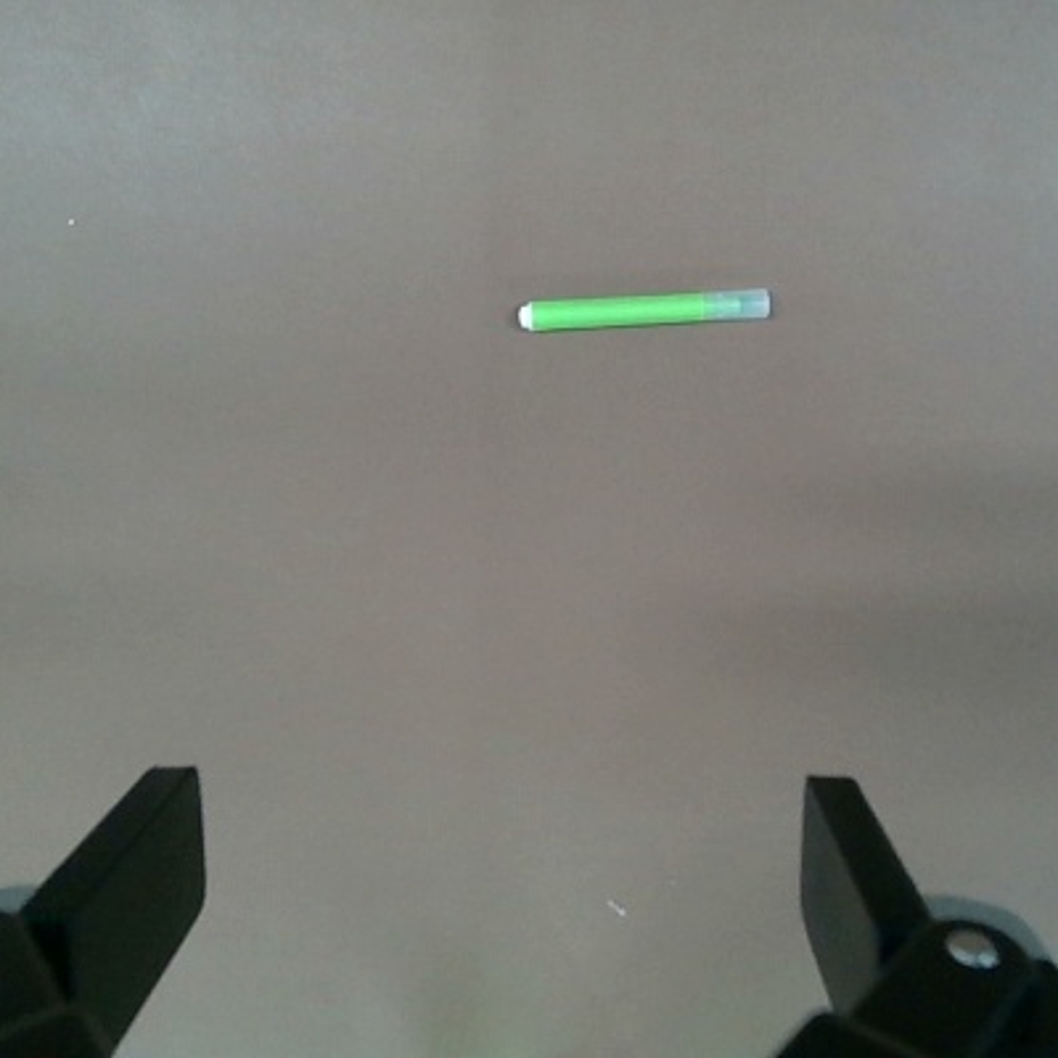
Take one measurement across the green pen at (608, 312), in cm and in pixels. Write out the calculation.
Physical span ≈ 13.5 cm
Opposite edges: (519, 317), (770, 304)
Span in pixels = √((770 - 519)² + (317 - 304)²) = 251 px
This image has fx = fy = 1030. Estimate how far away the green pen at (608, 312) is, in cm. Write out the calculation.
Distance from the camera = focal length · physical span / span in pixels = 1030 · 13.5 / 251 = 55.4 cm
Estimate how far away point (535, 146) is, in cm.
53.8
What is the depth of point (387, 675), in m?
0.594
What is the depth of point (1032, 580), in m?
0.582
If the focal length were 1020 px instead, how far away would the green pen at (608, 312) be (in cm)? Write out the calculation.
Distance from the camera = focal length · physical span / span in pixels = 1020 · 13.5 / 251 = 54.9 cm
